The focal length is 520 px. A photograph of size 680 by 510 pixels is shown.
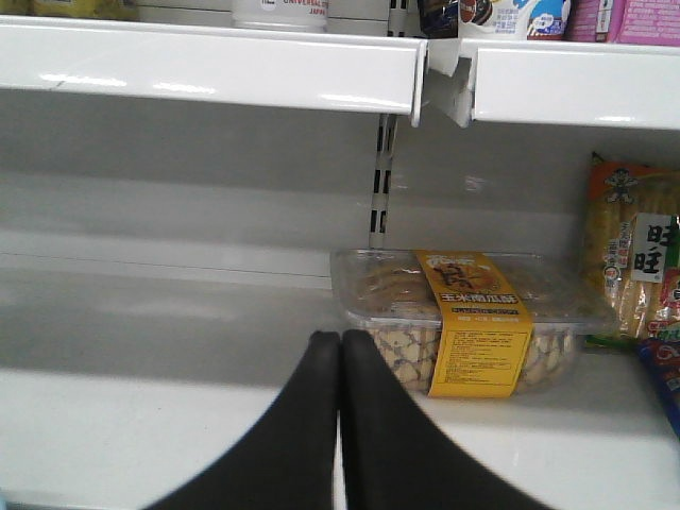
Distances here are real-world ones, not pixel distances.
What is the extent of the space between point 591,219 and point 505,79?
41.5 cm

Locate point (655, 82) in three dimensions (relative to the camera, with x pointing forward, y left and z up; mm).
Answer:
(203, -121, 60)

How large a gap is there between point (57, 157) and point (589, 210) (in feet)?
1.98

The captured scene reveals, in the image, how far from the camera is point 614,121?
0.20m

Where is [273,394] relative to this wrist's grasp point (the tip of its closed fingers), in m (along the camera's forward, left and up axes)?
(0.343, 0.058, -0.108)

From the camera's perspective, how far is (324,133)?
589 mm

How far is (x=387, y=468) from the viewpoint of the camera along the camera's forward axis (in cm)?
6.7

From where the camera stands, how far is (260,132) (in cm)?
59.3

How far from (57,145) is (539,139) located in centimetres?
54.4

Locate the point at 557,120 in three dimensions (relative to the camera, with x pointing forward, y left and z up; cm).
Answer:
(20.5, -8.4, 4.5)

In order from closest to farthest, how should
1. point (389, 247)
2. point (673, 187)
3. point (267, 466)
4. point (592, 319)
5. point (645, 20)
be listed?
point (267, 466)
point (645, 20)
point (592, 319)
point (673, 187)
point (389, 247)

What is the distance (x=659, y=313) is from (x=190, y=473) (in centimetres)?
46.8

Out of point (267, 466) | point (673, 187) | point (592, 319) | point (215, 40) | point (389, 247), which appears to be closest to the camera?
point (267, 466)

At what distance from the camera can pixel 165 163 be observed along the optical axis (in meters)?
0.61

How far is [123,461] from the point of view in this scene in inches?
15.11

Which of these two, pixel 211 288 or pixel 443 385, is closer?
pixel 443 385

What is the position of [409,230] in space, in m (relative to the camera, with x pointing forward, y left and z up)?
(0.625, -0.084, 0.009)

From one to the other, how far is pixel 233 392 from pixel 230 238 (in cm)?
22.8

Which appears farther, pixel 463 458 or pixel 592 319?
pixel 592 319

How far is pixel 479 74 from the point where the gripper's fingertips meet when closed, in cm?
13.7

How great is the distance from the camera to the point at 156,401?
44.8 centimetres

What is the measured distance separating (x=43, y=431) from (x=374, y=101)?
367 millimetres

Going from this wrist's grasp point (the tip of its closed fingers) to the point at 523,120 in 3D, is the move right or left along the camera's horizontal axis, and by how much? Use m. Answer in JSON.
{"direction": "right", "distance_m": 0.071}

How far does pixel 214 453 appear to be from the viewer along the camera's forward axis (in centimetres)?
39.6

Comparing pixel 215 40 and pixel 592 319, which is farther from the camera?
pixel 592 319

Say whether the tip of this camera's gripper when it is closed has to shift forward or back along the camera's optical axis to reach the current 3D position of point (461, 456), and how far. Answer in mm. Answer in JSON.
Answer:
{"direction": "back", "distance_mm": 49}

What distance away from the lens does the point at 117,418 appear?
42.7 cm
